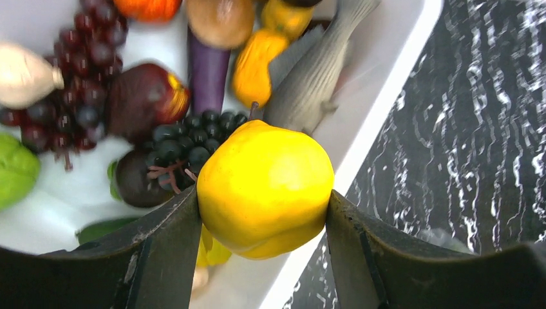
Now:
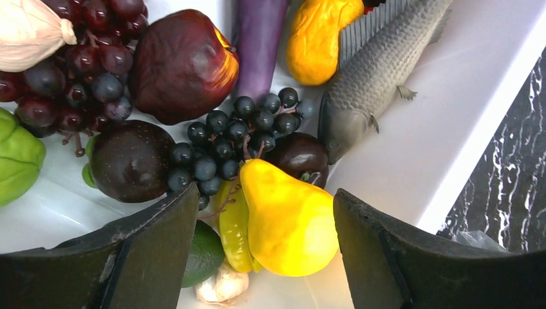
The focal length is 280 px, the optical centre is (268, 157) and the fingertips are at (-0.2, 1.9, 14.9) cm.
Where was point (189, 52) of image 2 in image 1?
[144, 92]
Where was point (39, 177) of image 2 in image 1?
[35, 186]
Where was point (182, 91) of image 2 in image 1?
[141, 119]
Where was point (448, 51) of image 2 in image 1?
[361, 70]
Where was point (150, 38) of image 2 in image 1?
[118, 83]
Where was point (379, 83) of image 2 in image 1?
[304, 100]
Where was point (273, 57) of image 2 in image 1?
[220, 87]
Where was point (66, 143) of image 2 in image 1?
[57, 159]
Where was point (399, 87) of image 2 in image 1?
[323, 102]
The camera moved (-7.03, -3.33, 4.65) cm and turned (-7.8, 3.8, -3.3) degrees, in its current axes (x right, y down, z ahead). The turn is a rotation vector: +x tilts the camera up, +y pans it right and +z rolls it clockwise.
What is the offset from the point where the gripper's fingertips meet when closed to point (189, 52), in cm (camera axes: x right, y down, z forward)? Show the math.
Same point in image 1: (144, 92)
Lens distortion: small
With the camera's turn undone = (144, 92) rotated by (7.8, -3.8, 3.3) degrees = (120, 39)
Parallax in x = 120 − 189 = -69 px
Pixels from centre = 120 − 268 = -148 px
Depth = (focal length × move right − pixels from centre × move ahead) / parallax = (280 × (-7.03) − (-148) × 4.65) / (-69) = (-1968.4 − (-688.2)) / (-69) = -1280.2 / (-69) = 18.6 cm
Right of the camera = (x − centre x) × depth / focal length = (189 − 268) × 18.6 / 280 = -5.2 cm
Down from the camera = (y − centre y) × depth / focal length = (52 − 157) × 18.6 / 280 = -7.0 cm
From the fingertips = (right, down, depth) − fingertips = (-5.2, -7.0, 18.6) − (-0.2, 1.9, 14.9) = (-5.0, -8.9, 3.7) cm
Between the fingers? no
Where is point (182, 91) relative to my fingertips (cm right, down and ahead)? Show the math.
Same point in image 1: (141, 119)
Lens distortion: small
With the camera's turn undone = (141, 119) rotated by (7.8, -3.8, 3.3) degrees = (117, 69)
Parallax in x = 117 − 182 = -65 px
Pixels from centre = 117 − 268 = -151 px
Depth = (focal length × move right − pixels from centre × move ahead) / parallax = (280 × (-7.03) − (-151) × 4.65) / (-65) = (-1968.4 − (-702.15)) / (-65) = -1266.25 / (-65) = 19.5 cm
Right of the camera = (x − centre x) × depth / focal length = (182 − 268) × 19.5 / 280 = -6.0 cm
Down from the camera = (y − centre y) × depth / focal length = (91 − 157) × 19.5 / 280 = -4.6 cm
From the fingertips = (right, down, depth) − fingertips = (-6.0, -4.6, 19.5) − (-0.2, 1.9, 14.9) = (-5.8, -6.5, 4.6) cm
Between the fingers? no
